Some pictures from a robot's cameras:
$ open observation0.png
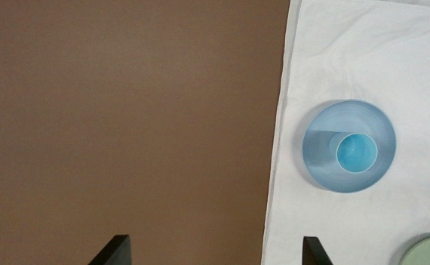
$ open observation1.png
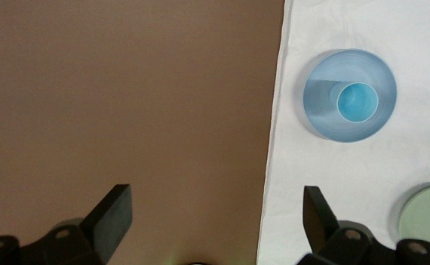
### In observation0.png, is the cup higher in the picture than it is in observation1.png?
no

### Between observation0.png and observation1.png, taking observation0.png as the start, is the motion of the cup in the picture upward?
yes

